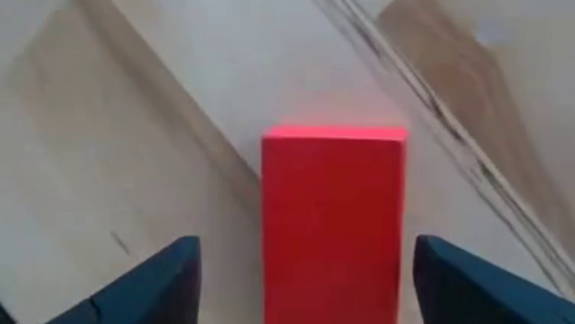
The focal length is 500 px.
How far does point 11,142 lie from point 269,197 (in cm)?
8.2

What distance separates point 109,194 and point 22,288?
46 mm

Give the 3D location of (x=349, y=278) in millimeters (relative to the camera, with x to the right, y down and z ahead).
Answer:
(13, 25, 105)

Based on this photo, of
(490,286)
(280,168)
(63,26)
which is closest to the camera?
(490,286)

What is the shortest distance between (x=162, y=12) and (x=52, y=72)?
1.42 inches

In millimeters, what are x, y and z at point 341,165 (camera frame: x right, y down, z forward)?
(11, 1, 101)

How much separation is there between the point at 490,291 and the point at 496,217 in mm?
37

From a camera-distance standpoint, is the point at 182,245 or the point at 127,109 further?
the point at 127,109

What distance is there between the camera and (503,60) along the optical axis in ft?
0.345

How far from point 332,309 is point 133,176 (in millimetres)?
62

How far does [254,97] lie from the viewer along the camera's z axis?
0.389 ft

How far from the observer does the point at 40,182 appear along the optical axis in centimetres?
13.8

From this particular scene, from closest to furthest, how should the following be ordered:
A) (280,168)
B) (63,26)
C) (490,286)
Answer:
(490,286), (280,168), (63,26)

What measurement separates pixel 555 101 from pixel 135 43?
0.317 ft

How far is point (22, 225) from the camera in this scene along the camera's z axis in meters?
0.142

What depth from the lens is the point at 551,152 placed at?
10.7 cm

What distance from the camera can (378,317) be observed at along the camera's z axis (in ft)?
0.346

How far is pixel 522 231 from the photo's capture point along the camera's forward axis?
111 millimetres

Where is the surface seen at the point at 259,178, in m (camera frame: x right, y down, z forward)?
(-0.007, 0.004, 0.122)

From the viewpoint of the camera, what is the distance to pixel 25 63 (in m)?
0.131

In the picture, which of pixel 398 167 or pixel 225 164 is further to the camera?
pixel 225 164

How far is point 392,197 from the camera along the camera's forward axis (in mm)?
100

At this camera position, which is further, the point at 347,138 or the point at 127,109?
the point at 127,109
